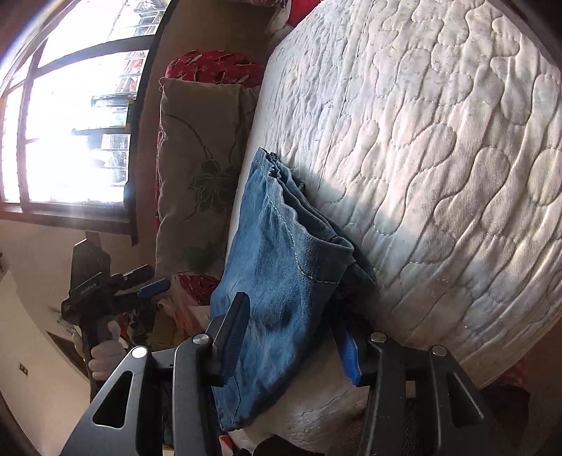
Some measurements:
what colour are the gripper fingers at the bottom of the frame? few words Black
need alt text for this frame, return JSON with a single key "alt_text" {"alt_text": "Wrist camera view of gripper fingers over a folded denim item on a quilted bed, with a window in the background"}
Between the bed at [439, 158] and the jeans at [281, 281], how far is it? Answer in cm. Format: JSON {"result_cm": 10.6}
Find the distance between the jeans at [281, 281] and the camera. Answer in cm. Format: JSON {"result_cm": 12.9}
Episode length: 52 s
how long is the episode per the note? The episode is 52 s long.
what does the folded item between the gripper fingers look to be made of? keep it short Denim fabric
